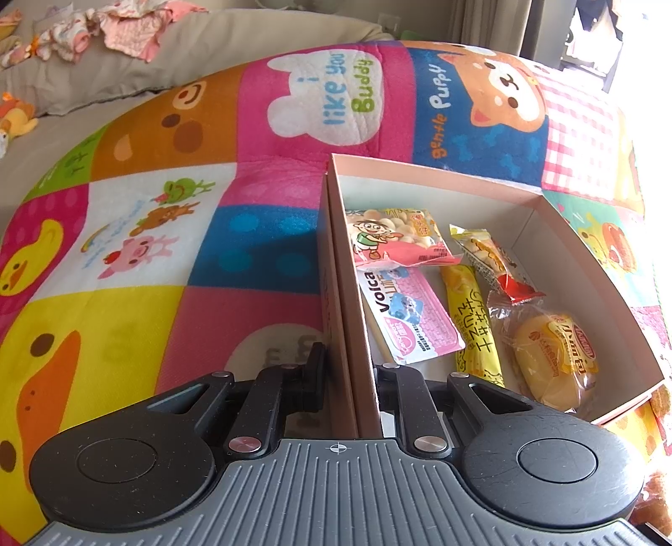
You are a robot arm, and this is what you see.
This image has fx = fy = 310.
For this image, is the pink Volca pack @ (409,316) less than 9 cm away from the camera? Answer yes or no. No.
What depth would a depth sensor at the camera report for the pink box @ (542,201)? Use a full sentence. The photo places the pink box @ (542,201) at a depth of 23.1 cm.
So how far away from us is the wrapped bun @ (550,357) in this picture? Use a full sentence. The photo places the wrapped bun @ (550,357) at a depth of 14.9 cm.
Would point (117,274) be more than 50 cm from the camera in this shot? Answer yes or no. No.
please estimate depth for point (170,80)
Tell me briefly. The distance between the lens and point (170,80) is 73.0 cm.
